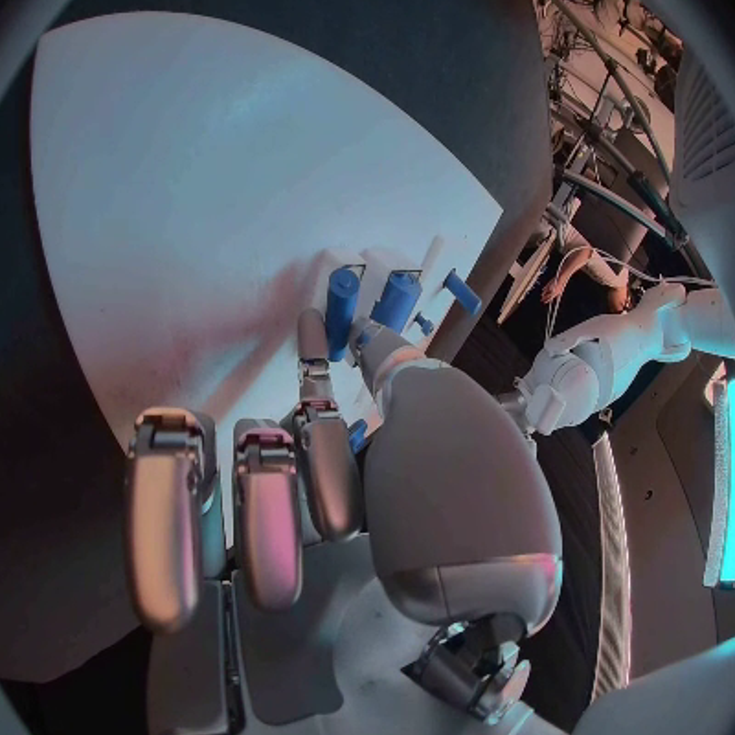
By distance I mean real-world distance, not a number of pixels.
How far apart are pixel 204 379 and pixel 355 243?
3.83 inches

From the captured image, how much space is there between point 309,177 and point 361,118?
0.102 feet

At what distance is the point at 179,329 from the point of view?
81 mm

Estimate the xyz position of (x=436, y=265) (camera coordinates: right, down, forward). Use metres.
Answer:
(0.061, -0.073, 0.211)

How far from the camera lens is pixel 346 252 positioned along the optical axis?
0.414ft

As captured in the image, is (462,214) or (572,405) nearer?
(462,214)

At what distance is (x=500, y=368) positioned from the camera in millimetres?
1985

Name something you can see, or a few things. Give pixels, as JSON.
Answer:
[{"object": "cyan lamp", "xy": [726, 478]}]

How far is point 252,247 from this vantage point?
0.291 feet

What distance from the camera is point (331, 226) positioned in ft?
0.37

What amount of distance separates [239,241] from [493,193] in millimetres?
263

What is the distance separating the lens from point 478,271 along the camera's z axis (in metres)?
0.37

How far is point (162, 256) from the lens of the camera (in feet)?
0.20

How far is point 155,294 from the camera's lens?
0.07 meters

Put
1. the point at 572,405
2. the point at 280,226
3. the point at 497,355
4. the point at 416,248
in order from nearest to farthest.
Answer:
the point at 280,226, the point at 416,248, the point at 572,405, the point at 497,355

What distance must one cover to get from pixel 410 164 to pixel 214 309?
0.12 m

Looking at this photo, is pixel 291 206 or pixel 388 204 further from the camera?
pixel 388 204

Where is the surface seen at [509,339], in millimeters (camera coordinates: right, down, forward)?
(1457, -254, 2307)
